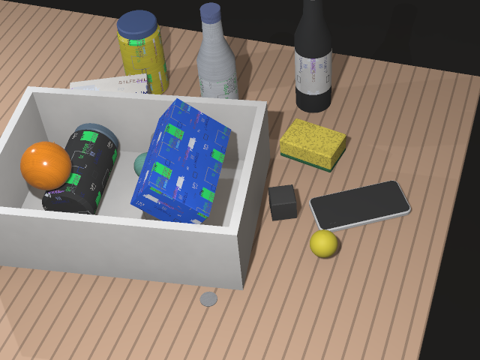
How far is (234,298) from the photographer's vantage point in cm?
113.0

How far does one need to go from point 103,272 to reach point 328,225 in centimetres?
33.1

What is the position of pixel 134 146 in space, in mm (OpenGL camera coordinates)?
(-171, 54, -1328)

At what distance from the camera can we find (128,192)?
1.28 m

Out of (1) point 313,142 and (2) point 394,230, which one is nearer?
(2) point 394,230

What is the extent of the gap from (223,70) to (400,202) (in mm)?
333

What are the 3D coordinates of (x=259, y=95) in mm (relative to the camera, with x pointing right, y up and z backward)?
(34, 146, -1417)

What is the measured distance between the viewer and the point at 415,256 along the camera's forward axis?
1.16 metres

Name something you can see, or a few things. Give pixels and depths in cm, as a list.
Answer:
- ball [323,243]: 114.0 cm
- cube [283,202]: 119.4 cm

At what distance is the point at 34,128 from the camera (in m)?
1.30

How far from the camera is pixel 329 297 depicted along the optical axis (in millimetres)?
1120

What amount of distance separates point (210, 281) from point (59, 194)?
253mm

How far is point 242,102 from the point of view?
1227 mm

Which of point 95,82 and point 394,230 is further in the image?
point 95,82

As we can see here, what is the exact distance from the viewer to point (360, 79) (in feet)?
4.69

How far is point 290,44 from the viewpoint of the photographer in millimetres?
2712

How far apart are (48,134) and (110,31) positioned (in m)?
0.32
